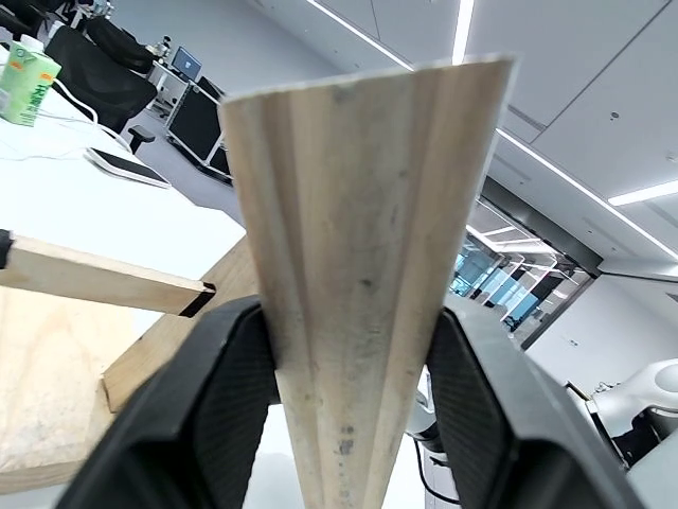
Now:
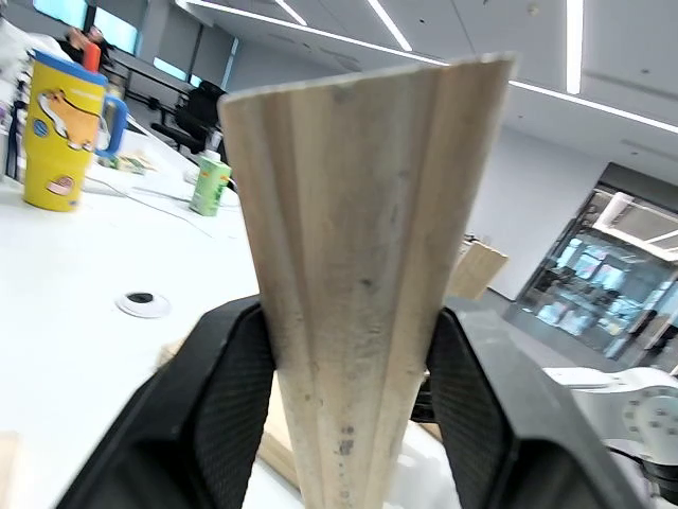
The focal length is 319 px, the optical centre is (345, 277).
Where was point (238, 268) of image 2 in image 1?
[56, 200]
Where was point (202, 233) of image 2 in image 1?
[5, 146]
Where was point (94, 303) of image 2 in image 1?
out of view
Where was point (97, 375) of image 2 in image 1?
out of view
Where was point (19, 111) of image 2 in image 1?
out of view
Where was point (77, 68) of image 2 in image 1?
out of view
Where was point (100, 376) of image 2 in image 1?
out of view
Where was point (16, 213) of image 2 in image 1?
out of view
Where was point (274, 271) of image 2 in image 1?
on the gripper
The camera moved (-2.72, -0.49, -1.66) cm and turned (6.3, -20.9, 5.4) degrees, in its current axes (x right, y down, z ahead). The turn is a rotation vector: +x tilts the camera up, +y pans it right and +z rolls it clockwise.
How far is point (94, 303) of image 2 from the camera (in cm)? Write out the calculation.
Match in image 1: out of view, so can't triangulate
Estimated depth ≈ 35.0 cm
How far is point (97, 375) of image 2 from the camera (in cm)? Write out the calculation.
Match in image 1: out of view, so can't triangulate
Estimated depth ≈ 27.7 cm
